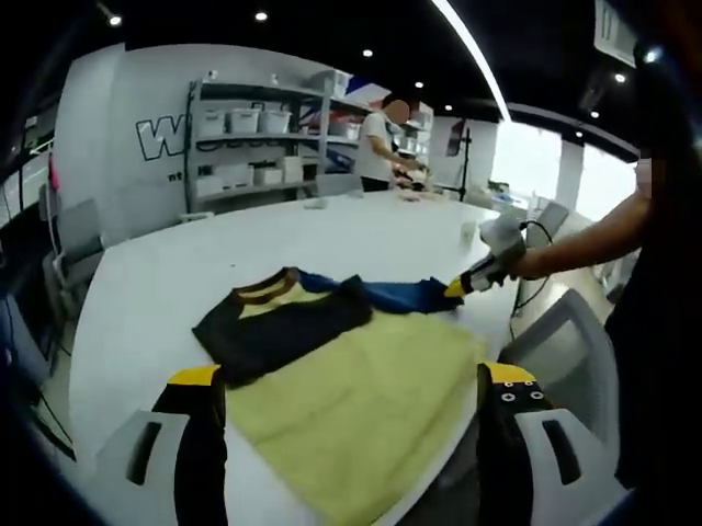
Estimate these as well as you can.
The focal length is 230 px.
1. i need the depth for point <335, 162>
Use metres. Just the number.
3.53
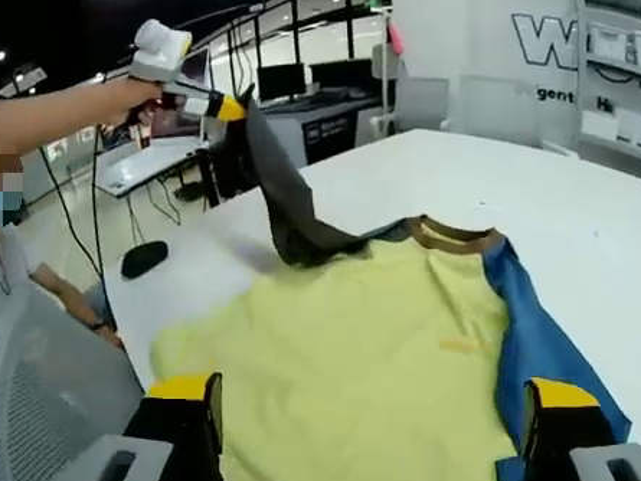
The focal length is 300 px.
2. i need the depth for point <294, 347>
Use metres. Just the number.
0.29
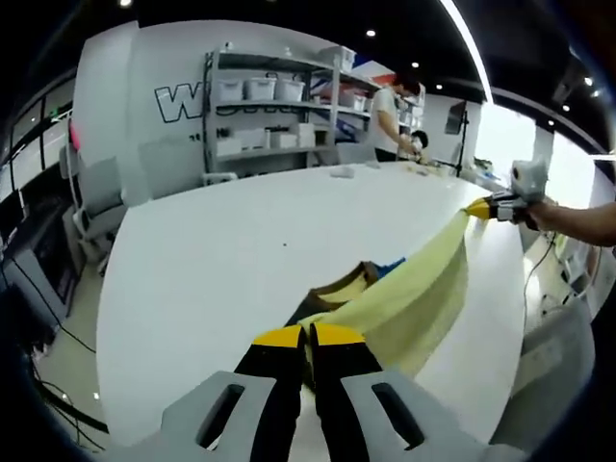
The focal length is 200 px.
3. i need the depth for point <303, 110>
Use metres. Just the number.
2.68
